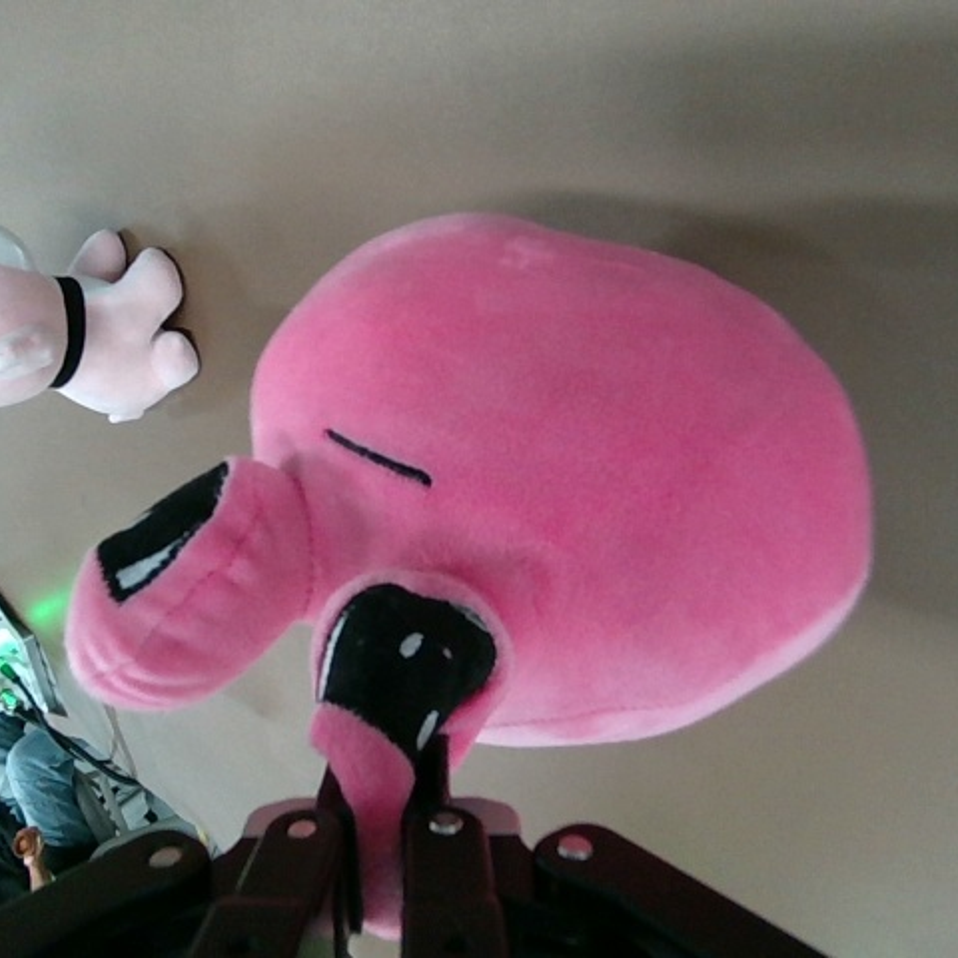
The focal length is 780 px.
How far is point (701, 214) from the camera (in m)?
0.305
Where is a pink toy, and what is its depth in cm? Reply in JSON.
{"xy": [581, 479], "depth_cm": 16.8}
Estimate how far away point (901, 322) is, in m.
0.281
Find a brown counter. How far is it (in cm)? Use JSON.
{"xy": [398, 120], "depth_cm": 36.8}
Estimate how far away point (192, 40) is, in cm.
42.3
